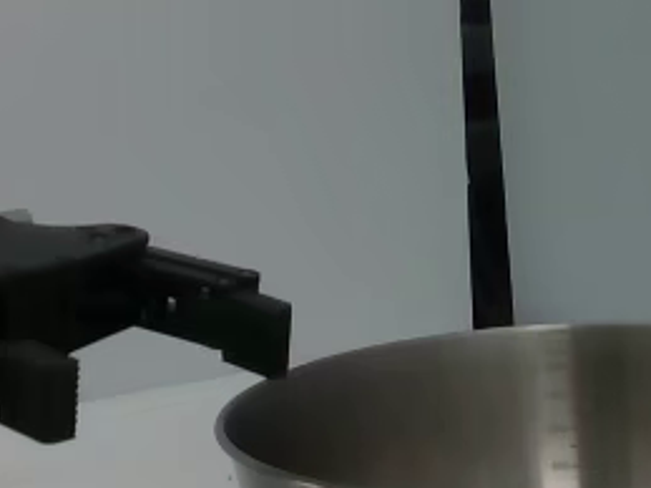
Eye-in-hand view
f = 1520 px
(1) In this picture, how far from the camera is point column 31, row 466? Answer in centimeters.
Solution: 78.1
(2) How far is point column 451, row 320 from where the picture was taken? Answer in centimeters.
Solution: 101.9
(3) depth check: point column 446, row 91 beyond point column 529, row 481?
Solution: Yes.
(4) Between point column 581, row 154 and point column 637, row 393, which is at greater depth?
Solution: point column 581, row 154
